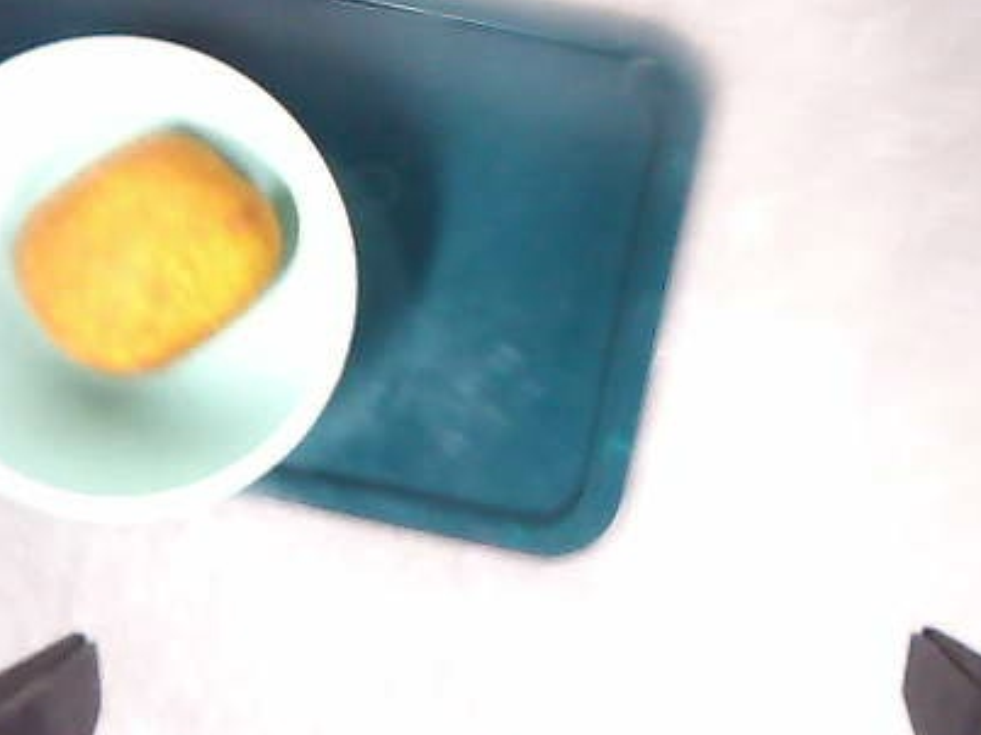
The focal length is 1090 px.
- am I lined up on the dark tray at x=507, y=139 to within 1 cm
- No.
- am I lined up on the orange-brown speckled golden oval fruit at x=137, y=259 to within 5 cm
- No.
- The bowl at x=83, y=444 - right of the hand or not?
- No.
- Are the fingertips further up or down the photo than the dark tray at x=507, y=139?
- The fingertips are further down in the photo.
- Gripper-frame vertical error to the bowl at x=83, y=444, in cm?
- The gripper's vertical error to the bowl at x=83, y=444, expressed in its own frame, is 4.8 cm down.
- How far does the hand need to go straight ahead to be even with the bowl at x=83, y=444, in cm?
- Close to 17.6 cm.
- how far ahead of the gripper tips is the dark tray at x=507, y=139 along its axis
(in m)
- I'd say 0.236 m.
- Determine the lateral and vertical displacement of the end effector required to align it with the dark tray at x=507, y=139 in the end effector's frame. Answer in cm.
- It's 0.1 cm to the right and 2.6 cm up.
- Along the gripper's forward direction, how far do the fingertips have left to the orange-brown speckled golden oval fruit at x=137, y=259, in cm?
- 18.4 cm in the pointing direction.
